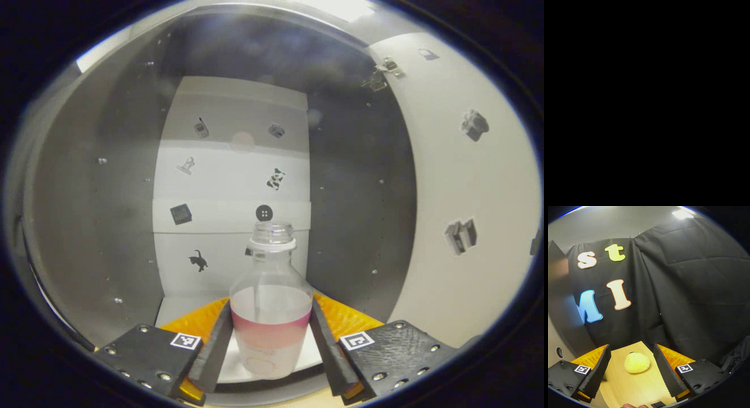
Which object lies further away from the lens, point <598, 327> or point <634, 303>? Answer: Point <634, 303>
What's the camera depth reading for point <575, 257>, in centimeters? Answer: 51.5 centimetres
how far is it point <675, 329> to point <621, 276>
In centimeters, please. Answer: 76.5 centimetres
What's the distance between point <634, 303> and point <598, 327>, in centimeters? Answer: 44.1 centimetres
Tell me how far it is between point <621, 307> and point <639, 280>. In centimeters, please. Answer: 35.8 centimetres
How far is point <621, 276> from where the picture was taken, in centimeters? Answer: 81.3 centimetres
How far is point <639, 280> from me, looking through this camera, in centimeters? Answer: 86.9 centimetres
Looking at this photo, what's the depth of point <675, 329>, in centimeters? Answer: 76.8 centimetres
